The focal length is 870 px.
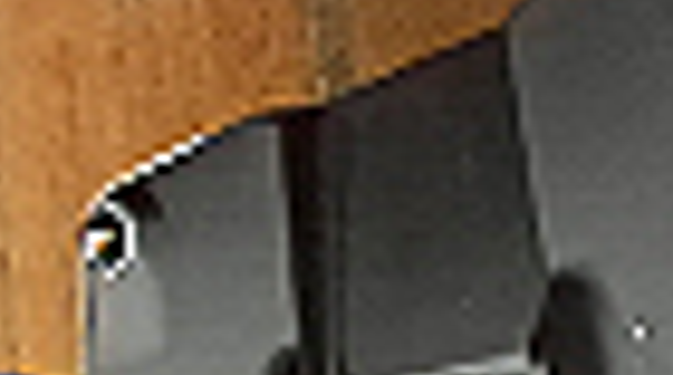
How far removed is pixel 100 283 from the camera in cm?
74.0

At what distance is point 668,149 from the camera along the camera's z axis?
44.7cm

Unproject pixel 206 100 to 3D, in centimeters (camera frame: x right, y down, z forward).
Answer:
(-14.3, -9.7, 108.4)

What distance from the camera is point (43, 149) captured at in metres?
1.262

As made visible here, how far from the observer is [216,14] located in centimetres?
108.7

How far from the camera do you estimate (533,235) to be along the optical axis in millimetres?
519

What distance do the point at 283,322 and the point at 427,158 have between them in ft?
0.485

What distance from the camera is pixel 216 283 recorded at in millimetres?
654

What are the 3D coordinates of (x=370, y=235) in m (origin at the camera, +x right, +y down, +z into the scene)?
(0.025, 0.034, 0.615)

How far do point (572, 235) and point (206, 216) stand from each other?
0.303 m

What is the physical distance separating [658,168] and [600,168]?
3.4 cm

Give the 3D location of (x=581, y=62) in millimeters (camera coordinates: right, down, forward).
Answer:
(140, -72, 492)

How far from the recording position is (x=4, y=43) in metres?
1.330

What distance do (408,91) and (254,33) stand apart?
1.458 ft

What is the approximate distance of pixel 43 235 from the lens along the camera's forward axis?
1.247 meters

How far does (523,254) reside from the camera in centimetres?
51.9
